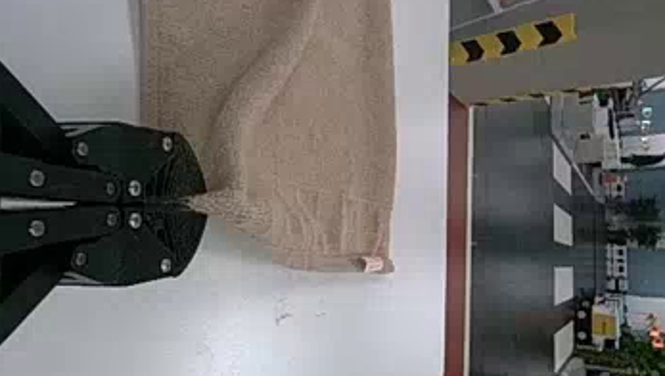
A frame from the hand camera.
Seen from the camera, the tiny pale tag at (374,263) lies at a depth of 41.1 cm.
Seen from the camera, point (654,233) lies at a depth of 1212.5 cm.
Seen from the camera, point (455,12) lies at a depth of 226.1 cm.
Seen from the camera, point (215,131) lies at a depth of 26.7 cm.
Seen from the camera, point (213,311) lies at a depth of 27.2 cm.
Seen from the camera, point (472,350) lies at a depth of 299.2 cm.
